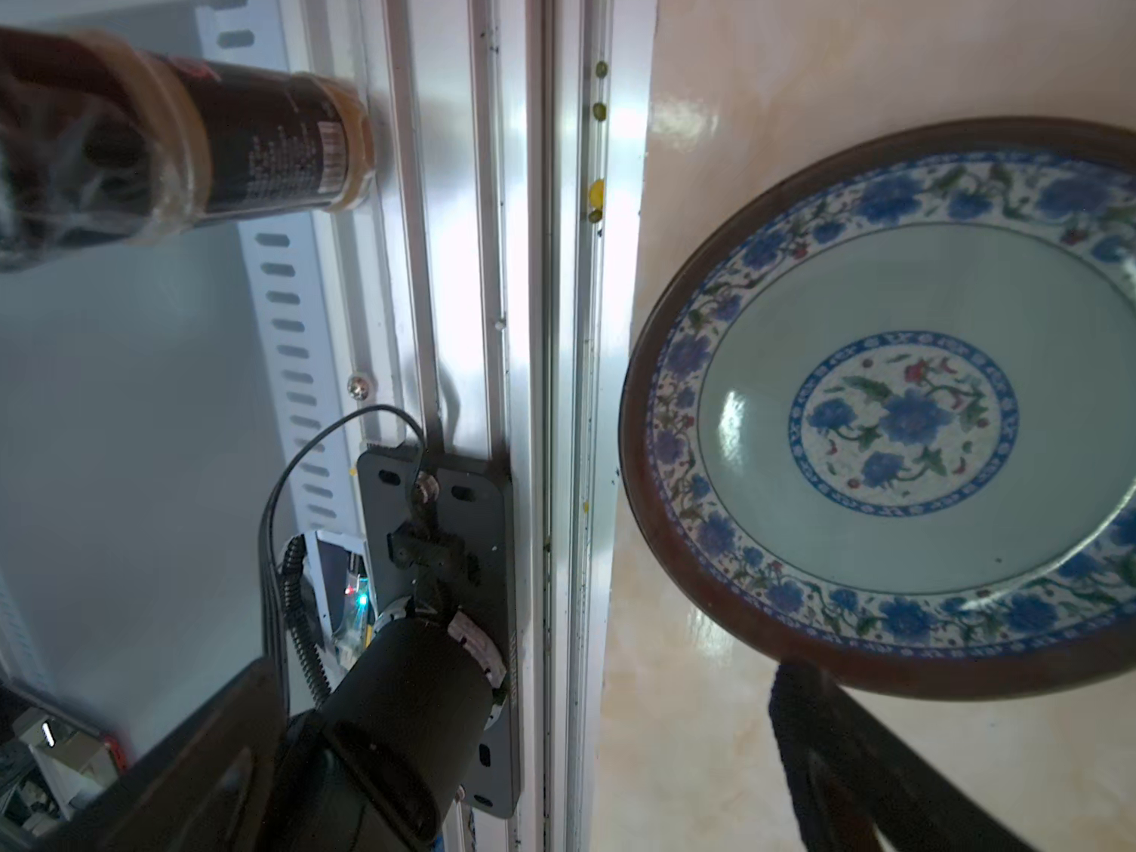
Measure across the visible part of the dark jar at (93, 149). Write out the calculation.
Physical span: about 4.1 cm
Opposite edges: (71, 251), (118, 38)
Span in pixels = sqrt((118 - 71)^2 + (251 - 38)^2) = 218 px
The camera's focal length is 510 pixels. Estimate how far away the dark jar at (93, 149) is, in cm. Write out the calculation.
Distance = focal length * physical span / span in pixels = 510 * 4.1 / 218 = 9.6 cm
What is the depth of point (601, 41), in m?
0.144
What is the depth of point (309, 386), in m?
0.223
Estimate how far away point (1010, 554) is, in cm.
14.4
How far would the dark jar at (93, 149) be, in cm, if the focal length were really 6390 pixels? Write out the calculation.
Distance = focal length * physical span / span in pixels = 6390 * 4.1 / 218 = 120.2 cm
